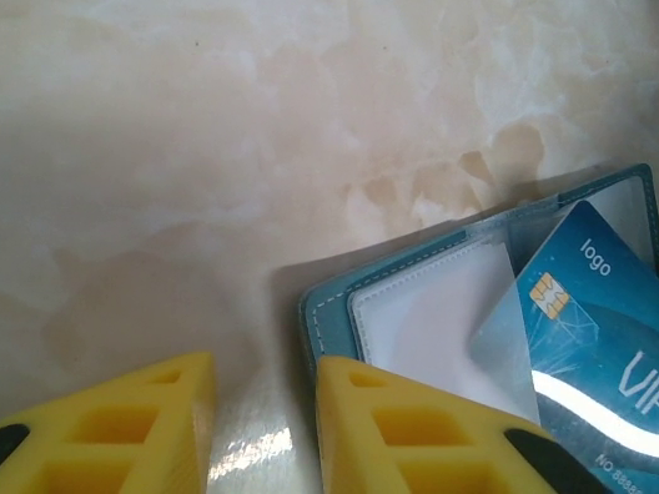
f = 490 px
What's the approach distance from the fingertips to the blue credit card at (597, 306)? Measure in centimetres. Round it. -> 4
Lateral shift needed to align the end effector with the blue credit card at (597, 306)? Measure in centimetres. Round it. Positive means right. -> 9
